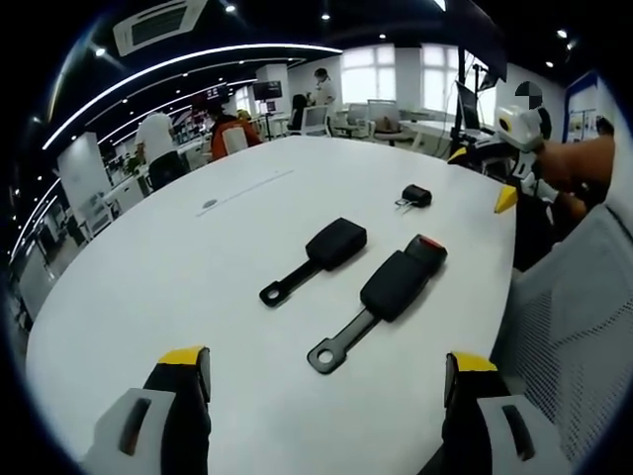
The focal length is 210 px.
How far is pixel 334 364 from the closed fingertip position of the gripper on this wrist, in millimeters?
62

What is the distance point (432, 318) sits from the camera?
19.2 centimetres

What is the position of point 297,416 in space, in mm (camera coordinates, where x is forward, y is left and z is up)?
(132, 23, -133)

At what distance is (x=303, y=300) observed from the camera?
223 millimetres

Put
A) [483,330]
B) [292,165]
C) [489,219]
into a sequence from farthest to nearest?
[292,165]
[489,219]
[483,330]

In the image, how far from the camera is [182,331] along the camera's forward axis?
19.1cm

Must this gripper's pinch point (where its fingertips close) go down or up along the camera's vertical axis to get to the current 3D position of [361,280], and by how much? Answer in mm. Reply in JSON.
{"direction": "up", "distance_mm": 27}

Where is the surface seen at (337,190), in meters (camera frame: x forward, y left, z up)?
(0.421, -0.025, 0.130)

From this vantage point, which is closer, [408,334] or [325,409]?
[325,409]

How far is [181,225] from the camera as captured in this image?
0.377 meters

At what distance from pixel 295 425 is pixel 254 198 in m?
0.417

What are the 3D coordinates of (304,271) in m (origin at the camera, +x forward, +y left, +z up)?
(0.249, 0.026, -0.022)

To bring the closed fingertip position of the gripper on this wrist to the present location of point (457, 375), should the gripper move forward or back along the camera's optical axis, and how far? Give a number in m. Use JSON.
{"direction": "back", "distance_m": 0.047}

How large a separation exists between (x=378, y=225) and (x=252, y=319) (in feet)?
0.748

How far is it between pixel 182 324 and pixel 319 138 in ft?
3.079

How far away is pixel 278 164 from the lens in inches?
23.53

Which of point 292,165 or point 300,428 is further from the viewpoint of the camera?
point 292,165

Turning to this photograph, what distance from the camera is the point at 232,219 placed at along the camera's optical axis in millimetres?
368

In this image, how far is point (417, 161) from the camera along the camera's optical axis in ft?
1.854

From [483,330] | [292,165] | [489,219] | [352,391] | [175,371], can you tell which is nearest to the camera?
[175,371]

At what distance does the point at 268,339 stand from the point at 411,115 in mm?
4805

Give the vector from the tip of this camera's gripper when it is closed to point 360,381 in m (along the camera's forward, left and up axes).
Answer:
(0.038, -0.026, -0.051)

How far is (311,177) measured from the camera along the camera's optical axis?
486 millimetres

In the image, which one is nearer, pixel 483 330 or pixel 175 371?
pixel 175 371

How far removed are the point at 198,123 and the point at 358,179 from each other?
14.291 ft

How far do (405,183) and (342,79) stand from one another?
5102 mm

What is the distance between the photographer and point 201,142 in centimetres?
209.3
